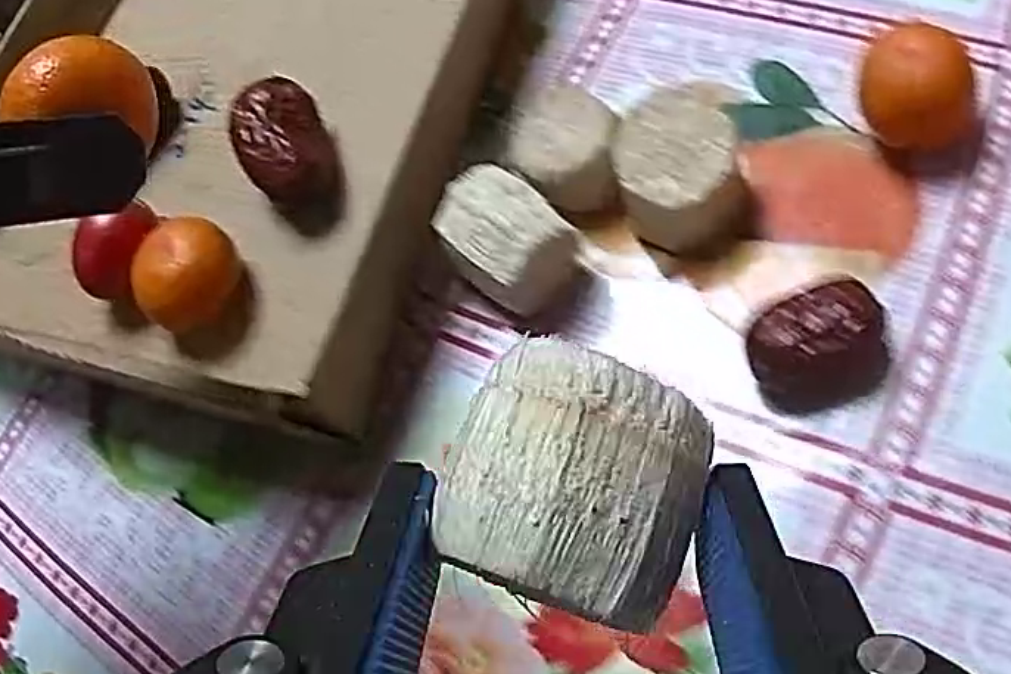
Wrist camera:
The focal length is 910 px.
Planning a pinch grasp: is the white chunk at <575, 475> narrower than the 0.5 inches finger gap?
No
What is the distance between the camera and the white chunk at <575, 475>? (Unit: inches)
4 inches
Give me the range from the camera to the small orange fruit at <918, 68>. (Unit: inches)
8 inches
